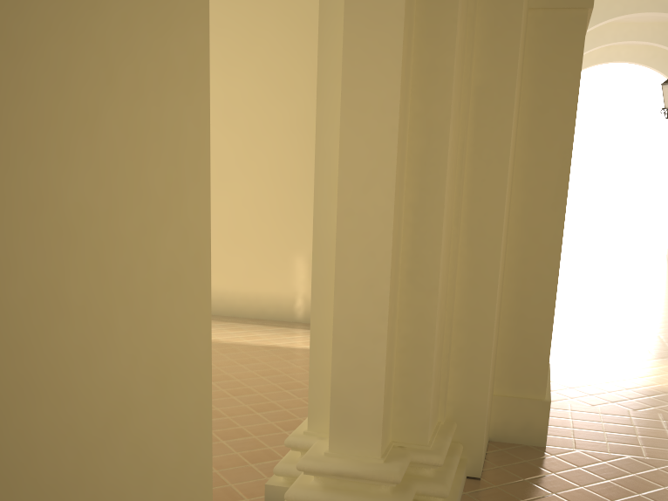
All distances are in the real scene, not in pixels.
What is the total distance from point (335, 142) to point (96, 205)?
4626 mm

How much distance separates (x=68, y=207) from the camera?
440 mm

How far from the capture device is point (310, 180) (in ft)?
38.1

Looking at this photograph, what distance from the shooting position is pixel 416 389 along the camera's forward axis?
504 cm

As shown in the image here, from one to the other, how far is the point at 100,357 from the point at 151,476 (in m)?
0.12

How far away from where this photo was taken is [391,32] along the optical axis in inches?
179

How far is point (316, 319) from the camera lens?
204 inches

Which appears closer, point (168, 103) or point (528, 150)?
point (168, 103)

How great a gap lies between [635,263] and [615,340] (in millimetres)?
12736

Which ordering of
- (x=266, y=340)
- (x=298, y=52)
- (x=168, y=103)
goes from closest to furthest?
(x=168, y=103) → (x=266, y=340) → (x=298, y=52)

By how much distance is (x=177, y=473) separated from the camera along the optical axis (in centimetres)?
58

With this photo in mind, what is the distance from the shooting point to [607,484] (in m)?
5.71

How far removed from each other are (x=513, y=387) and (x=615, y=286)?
11.9 m

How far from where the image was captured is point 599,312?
13890 mm

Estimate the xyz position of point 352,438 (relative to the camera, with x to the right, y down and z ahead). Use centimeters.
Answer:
(12, 121, 481)

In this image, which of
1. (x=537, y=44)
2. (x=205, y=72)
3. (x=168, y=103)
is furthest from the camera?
(x=537, y=44)

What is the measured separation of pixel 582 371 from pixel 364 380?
548cm

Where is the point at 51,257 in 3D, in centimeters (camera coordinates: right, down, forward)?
(-15, 0, 42)

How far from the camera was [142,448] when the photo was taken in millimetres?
527

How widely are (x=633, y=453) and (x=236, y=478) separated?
11.4 ft

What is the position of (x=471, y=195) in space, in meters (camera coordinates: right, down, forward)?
(0.99, -0.39, 5.60)

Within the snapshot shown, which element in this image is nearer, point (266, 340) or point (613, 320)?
point (266, 340)

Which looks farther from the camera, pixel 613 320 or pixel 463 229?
pixel 613 320
